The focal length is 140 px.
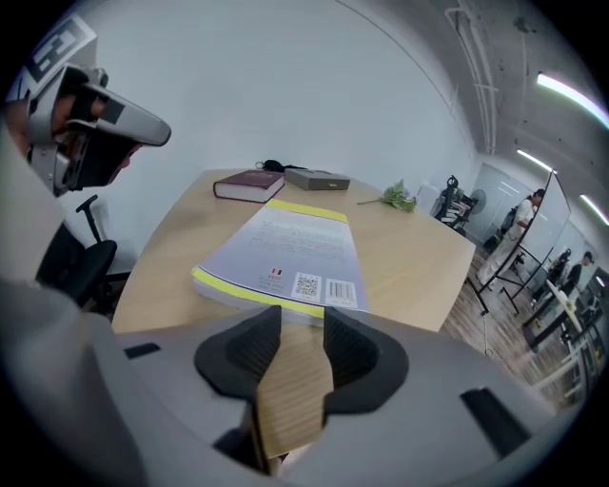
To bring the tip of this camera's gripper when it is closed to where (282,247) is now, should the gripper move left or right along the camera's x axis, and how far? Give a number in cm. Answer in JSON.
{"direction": "left", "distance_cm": 2.4}

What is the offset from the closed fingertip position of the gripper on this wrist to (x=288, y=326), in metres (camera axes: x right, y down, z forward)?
(-0.007, 0.030, 0.017)

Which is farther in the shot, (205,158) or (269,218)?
(205,158)

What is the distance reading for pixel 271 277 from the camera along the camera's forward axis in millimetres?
156

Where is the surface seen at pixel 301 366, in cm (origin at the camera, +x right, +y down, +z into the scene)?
(-0.2, 10.6, 9.6)

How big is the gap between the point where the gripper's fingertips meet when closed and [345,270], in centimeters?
9.5

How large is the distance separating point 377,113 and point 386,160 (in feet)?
1.563

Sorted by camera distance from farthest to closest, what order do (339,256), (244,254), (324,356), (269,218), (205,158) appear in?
(205,158)
(269,218)
(339,256)
(244,254)
(324,356)

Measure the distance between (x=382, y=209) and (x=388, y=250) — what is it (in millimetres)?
278

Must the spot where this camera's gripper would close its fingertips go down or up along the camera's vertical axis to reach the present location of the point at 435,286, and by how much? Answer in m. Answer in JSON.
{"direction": "down", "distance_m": 0.029}

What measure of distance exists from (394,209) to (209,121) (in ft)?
3.302

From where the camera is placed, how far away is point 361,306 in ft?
0.459

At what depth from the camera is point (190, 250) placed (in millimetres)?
185

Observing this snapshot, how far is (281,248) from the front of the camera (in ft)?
0.655

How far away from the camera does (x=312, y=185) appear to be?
516mm

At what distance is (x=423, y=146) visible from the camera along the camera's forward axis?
1317 mm

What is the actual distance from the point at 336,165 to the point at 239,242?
3.581ft

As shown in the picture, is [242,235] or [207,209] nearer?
[242,235]

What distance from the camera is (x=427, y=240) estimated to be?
1.116 feet

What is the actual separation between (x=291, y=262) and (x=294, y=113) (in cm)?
95.6

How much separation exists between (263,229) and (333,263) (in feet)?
0.416

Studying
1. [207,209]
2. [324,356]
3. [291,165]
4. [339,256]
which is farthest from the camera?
[291,165]

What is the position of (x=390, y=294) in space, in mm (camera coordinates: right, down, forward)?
(119, 76, 173)

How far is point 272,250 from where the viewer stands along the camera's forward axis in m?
0.194

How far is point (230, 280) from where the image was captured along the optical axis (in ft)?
0.467

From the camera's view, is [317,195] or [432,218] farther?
[432,218]

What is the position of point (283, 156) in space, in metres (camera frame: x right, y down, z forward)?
(-0.135, -0.538, 0.851)
